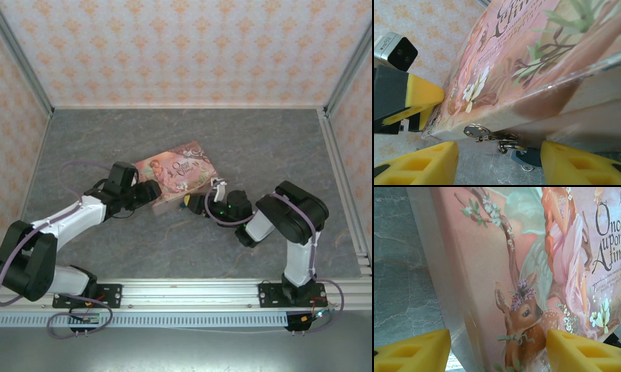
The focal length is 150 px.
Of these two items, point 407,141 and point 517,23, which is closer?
point 517,23

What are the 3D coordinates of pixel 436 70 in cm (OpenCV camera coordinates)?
(-26.8, -8.9, 64.1)

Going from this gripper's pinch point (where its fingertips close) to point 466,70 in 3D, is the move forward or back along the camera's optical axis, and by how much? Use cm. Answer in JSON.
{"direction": "forward", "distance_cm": 5.0}

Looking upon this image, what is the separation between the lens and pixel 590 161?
6.9 cm

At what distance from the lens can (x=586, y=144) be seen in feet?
0.291

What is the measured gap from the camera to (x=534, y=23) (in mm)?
73

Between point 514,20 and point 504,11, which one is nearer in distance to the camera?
point 514,20

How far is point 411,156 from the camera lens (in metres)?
0.072

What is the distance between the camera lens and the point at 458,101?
0.382 ft

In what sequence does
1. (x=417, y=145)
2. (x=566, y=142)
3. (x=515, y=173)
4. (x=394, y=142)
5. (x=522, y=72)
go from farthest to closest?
(x=417, y=145)
(x=394, y=142)
(x=515, y=173)
(x=566, y=142)
(x=522, y=72)

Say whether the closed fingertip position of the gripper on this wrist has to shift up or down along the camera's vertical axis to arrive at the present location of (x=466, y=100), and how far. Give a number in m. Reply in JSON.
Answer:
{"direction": "up", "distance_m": 0.029}

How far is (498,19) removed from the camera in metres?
0.132

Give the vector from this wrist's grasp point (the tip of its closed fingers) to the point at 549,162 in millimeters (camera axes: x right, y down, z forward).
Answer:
(26, 3, -14)

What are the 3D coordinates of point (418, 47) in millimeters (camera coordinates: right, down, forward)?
(-324, -176, 603)

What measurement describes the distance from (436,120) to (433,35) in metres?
0.583

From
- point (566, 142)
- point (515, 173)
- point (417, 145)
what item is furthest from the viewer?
point (417, 145)

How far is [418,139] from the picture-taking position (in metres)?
0.628

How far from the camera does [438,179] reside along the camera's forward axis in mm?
67

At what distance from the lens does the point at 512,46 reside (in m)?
0.081

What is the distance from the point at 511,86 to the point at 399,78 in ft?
0.431

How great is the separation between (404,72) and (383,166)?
0.108 m

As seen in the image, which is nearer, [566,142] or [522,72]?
[522,72]

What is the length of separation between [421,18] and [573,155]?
0.711 m

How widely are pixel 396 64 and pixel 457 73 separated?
0.101m

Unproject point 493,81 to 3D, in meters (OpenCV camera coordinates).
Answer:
(-0.003, -0.005, 0.081)

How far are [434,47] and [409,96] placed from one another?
558 millimetres

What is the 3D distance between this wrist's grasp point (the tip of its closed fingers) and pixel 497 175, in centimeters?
9.8
